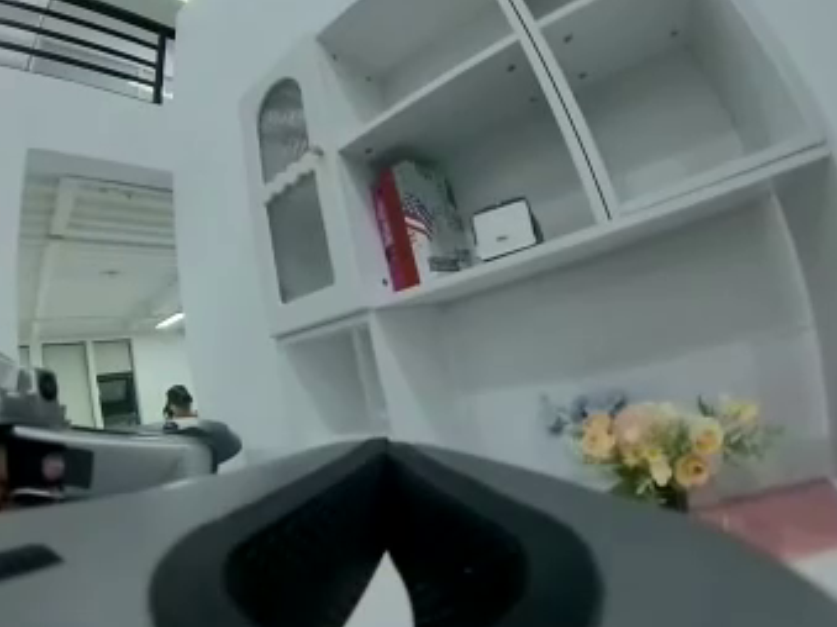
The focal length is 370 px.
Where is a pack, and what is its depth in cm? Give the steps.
Position in the image: (507, 228)
Edges: (471, 240), (535, 219)
Size in the image = √((535 - 471)² + (240 - 219)²) = 67 px
Physical size ≈ 9.6 cm
Depth = focal length × physical size / size in the image = 370 × 9.6 / 67 = 53.0 cm
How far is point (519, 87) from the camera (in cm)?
62.6
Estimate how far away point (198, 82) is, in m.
1.72
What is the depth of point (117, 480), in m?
0.14
